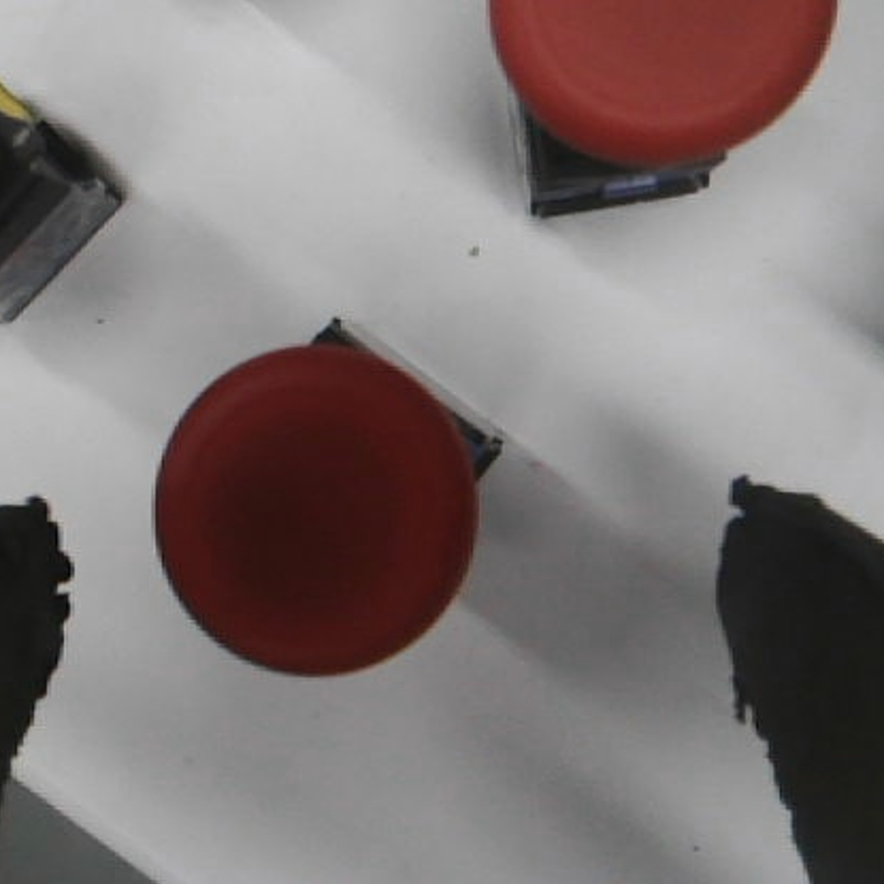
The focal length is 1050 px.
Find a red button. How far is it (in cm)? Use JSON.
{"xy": [314, 482], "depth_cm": 12.2}
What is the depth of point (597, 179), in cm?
15.5
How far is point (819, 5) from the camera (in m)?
0.116
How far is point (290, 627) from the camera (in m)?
0.121
